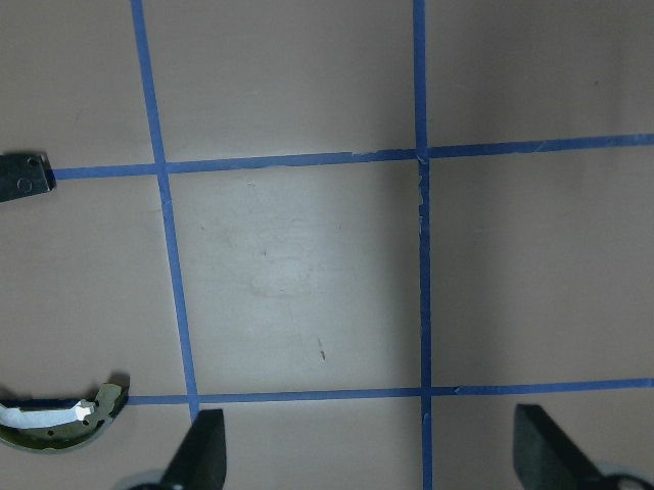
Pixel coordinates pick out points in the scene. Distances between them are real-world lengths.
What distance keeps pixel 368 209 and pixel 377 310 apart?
10.1 cm

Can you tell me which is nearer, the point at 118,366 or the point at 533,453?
the point at 533,453

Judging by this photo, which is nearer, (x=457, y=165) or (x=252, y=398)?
(x=457, y=165)

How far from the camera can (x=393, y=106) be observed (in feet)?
1.372

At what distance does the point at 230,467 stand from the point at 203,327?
163mm

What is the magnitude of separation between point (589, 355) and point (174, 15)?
1.637 feet

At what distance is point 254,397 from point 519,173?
34.1 cm

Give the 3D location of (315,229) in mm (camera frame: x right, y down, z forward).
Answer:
(-14, -17, 447)

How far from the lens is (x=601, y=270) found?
1.461 ft

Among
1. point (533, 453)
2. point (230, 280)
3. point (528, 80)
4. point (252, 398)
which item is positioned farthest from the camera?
point (252, 398)

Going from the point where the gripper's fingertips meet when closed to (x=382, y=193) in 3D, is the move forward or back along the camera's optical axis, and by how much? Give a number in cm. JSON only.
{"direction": "forward", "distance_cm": 27.6}

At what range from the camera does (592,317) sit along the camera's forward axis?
45.7cm

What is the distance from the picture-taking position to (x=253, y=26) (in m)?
0.407

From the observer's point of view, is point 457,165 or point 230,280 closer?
point 457,165

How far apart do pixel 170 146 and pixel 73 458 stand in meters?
0.362

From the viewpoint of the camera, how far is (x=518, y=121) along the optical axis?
0.417m

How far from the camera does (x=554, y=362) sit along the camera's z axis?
1.541ft

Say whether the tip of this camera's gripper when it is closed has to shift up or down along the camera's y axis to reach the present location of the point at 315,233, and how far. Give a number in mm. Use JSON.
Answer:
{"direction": "up", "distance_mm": 70}

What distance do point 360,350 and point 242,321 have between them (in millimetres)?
121

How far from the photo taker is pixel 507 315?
46.0 centimetres

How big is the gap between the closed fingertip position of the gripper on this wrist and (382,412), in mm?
351

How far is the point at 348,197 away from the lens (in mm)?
439

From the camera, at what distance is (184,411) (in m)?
0.499

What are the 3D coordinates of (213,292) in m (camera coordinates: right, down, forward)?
(-0.115, 0.045, 0.466)

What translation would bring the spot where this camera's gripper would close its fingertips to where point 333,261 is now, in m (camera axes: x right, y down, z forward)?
(-0.009, -0.043, 0.294)

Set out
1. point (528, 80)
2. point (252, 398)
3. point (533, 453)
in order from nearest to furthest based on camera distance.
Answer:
point (533, 453), point (528, 80), point (252, 398)

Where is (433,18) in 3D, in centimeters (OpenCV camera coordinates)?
(8.8, -19.3, 40.0)
